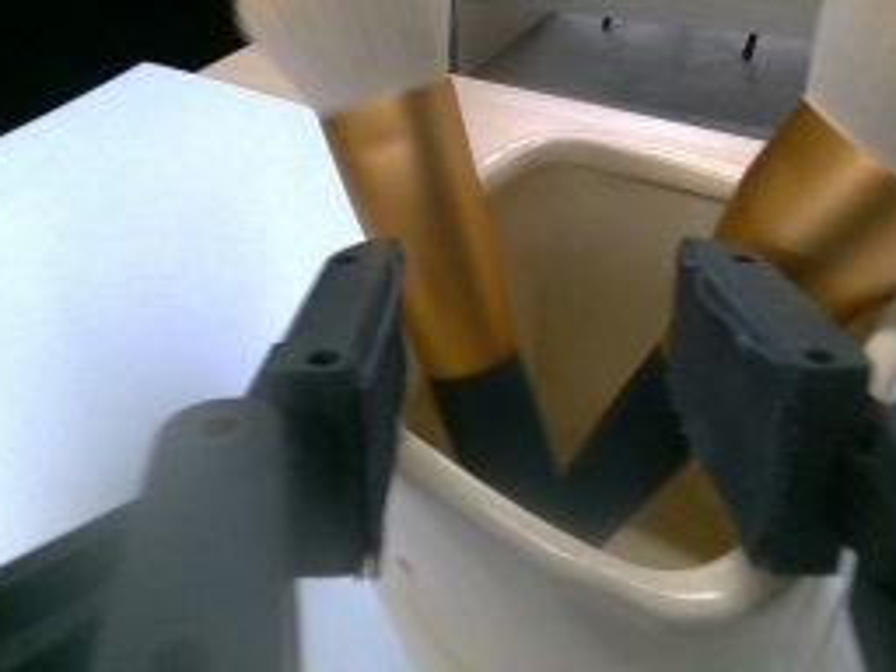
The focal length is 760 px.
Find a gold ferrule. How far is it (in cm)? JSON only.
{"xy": [400, 148], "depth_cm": 11.7}
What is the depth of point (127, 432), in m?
0.26
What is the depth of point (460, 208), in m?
0.12
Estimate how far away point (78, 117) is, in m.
0.47
